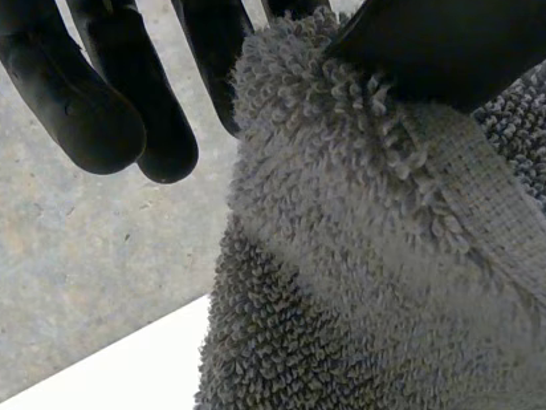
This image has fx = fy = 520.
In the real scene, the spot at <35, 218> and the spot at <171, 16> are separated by 0.26 m, point to point.
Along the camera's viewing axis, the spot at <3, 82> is 0.51 m out.
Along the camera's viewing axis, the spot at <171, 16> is 0.56 m out.
